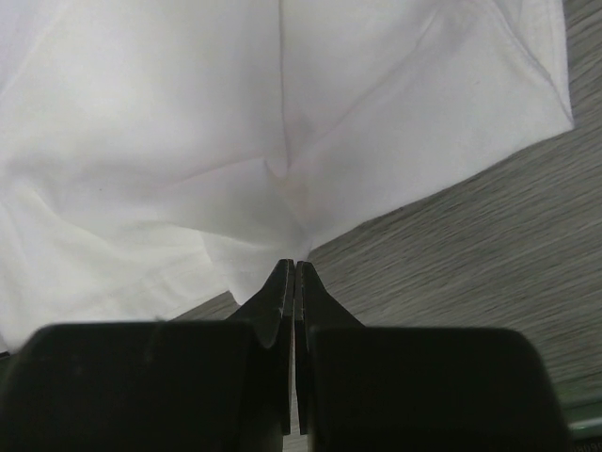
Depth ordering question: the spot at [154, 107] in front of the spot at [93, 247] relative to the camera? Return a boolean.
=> True
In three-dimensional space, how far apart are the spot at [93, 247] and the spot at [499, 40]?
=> 196 mm
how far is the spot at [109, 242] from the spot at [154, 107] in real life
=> 72 mm
